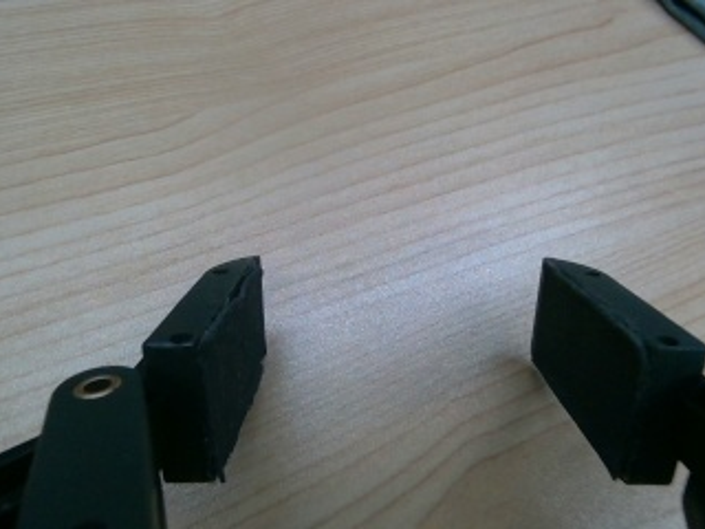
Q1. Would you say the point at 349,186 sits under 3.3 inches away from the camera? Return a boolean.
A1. false

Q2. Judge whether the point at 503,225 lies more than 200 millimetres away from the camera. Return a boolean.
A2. false

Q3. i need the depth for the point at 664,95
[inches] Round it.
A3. Roughly 6 inches from the viewpoint.

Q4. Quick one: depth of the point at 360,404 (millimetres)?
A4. Looks like 102 millimetres.

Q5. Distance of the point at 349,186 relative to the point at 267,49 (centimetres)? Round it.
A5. Somewhere around 7 centimetres.

